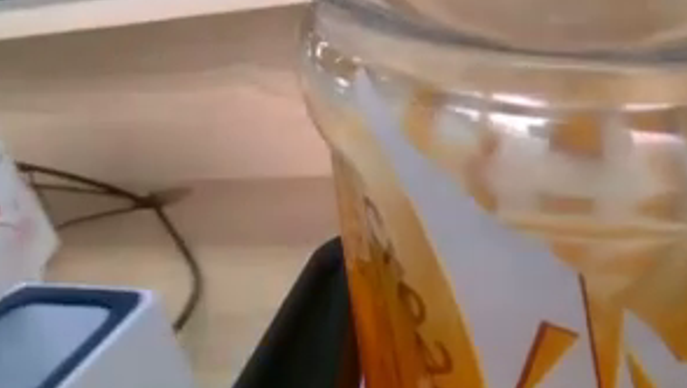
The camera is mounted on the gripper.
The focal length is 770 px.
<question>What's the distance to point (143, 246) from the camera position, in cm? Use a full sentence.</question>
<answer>The depth of point (143, 246) is 62.9 centimetres.</answer>
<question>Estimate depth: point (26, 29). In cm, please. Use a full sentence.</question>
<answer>Point (26, 29) lies at roughly 62.6 centimetres from the camera.</answer>
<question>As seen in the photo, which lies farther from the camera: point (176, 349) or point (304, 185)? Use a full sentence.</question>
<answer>Between point (176, 349) and point (304, 185), the greater distance from the camera belongs to point (304, 185).</answer>
